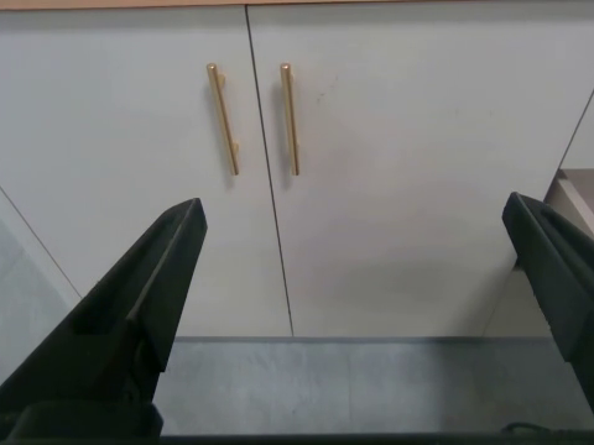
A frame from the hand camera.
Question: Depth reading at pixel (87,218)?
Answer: 62.6 cm

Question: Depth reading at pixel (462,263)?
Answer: 66.9 cm

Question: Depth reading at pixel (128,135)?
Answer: 52.2 cm

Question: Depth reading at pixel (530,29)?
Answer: 40.9 cm

